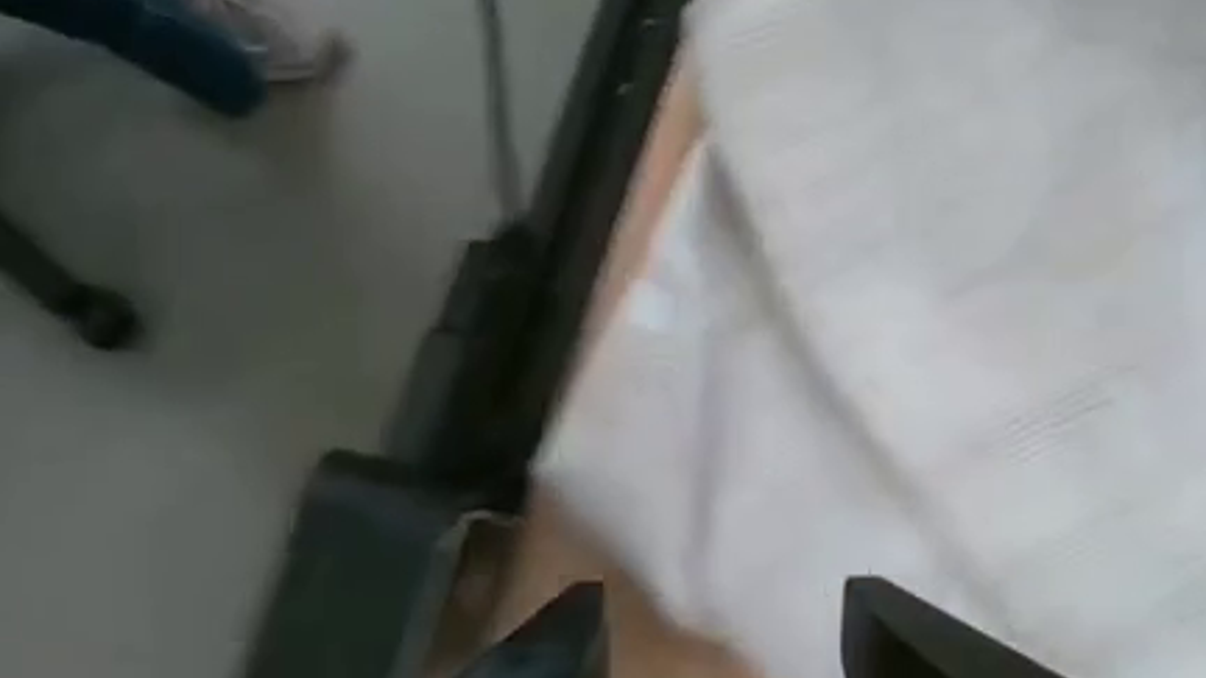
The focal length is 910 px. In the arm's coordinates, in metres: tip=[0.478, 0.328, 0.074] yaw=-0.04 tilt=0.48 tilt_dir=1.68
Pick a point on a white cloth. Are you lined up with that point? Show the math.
White cloth: at (1067, 352)
Spot straight below the gripper: (723, 606)
Offset right in the picture ≈ 0.068 m
Offset up in the picture ≈ 0.050 m
Picture right, in the arm's axes = (cos(yaw), sin(yaw)) = (cos(-0.04), sin(-0.04)) = (0.999, -0.040)
Picture up, in the arm's axes = (-sin(yaw), cos(yaw)) = (0.040, 0.999)
Move = offset right * picture right + offset up * picture up = 0.068 * (0.999, -0.040) + 0.050 * (0.040, 0.999) = (0.070, 0.047) m
Goal = tip + move = (0.478, 0.328) + (0.070, 0.047) = (0.548, 0.375) m
Distance to move = sqrt(0.070^2 + 0.047^2) = 0.084 m
Lined up (within 0.02 m)? 0.084 >= 0.02, so no
